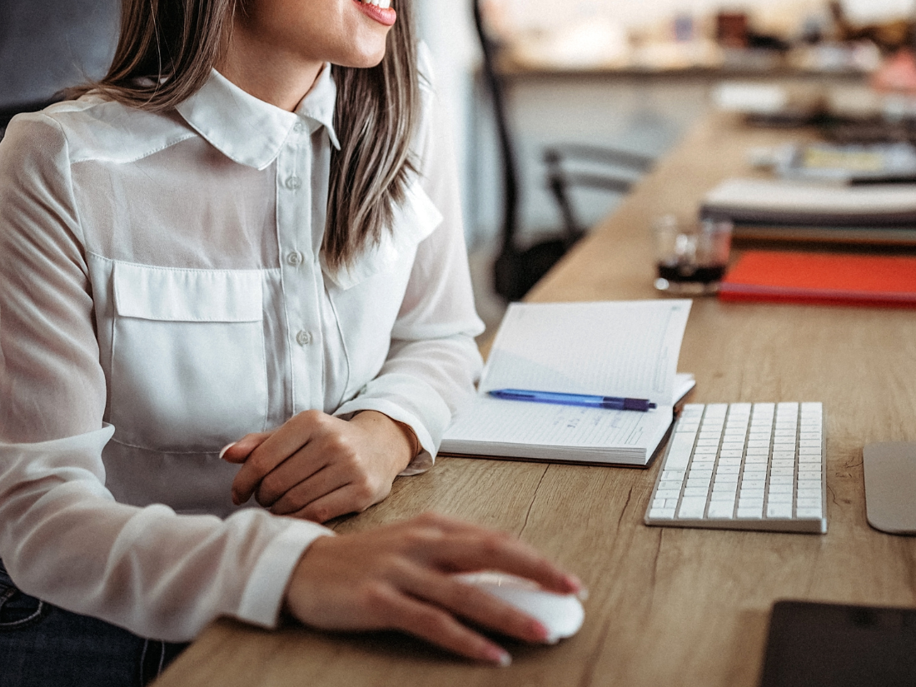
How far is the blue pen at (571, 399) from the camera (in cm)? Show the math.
Edges: (489, 392), (655, 406)
True size across the view ≈ 14.2 cm
Size in pixels = √((655 - 489)² + (406 - 392)²) = 167 px
Focal length ≈ 1150 px
Depth = focal length · true size / size in pixels = 1150 · 14.2 / 167 = 97.8 cm
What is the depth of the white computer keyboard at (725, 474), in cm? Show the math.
Edges: (660, 468), (824, 466)
True size across the view ≈ 11.9 cm
Size in pixels = √((824 - 660)² + (468 - 466)²) = 164 px
Depth = focal length · true size / size in pixels = 1150 · 11.9 / 164 = 83.4 cm
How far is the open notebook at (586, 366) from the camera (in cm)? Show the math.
Edges: (440, 451), (690, 301)
True size across the view ≈ 25.6 cm
Size in pixels = √((690 - 440)² + (451 - 301)²) = 292 px
Depth = focal length · true size / size in pixels = 1150 · 25.6 / 292 = 100.8 cm
